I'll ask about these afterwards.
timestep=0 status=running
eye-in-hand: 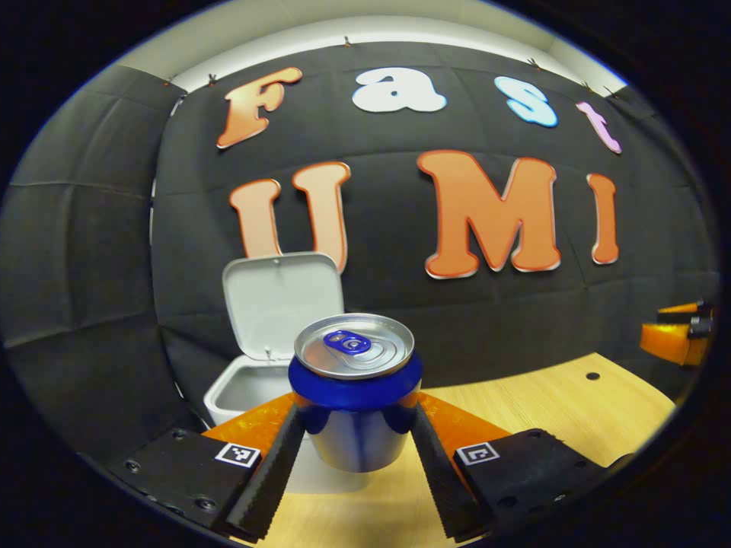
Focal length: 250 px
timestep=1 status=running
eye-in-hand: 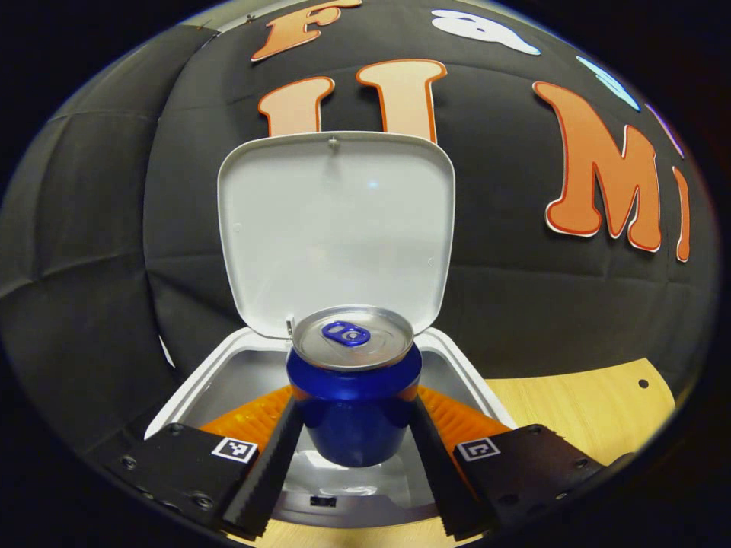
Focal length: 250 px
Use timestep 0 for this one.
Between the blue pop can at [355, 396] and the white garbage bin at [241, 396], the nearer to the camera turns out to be the blue pop can.
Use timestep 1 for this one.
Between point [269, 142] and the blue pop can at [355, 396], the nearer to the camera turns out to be the blue pop can at [355, 396].
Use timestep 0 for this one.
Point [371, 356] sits 10.4 cm from the camera.
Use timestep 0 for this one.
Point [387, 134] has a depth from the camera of 50.3 cm.
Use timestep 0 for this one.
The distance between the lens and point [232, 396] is 29.2 cm.
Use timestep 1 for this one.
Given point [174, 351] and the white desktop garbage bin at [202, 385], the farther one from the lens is point [174, 351].
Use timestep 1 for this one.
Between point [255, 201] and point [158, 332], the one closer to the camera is point [255, 201].
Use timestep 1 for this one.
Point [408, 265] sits 22.1 cm from the camera.
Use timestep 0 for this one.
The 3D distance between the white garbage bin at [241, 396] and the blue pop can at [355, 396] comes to 35.6 cm.
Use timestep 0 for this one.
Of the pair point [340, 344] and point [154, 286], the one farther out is point [154, 286].
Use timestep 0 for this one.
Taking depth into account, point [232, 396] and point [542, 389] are 78.4 cm apart.
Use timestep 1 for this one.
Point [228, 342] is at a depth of 20.4 cm.
